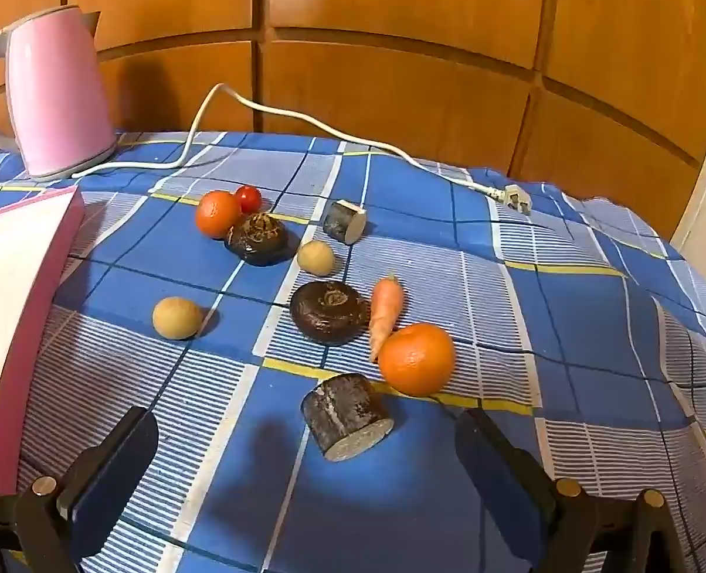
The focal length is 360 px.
* **real distance the spot at pixel 487,174 to the spot at pixel 497,569:** 0.472 metres
* **the spot at pixel 487,174 camera distance:** 0.472 metres
* **3D dist the spot at pixel 450,253 to the spot at pixel 150,204:** 0.280 metres
